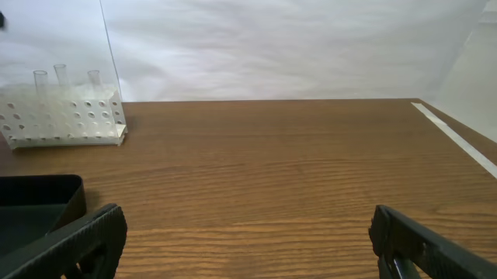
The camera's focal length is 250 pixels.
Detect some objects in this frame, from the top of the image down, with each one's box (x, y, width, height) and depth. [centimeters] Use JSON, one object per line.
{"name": "white test tube rack", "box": [0, 64, 127, 86], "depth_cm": 39.9}
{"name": "black plastic bin", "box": [0, 175, 86, 83], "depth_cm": 31.5}

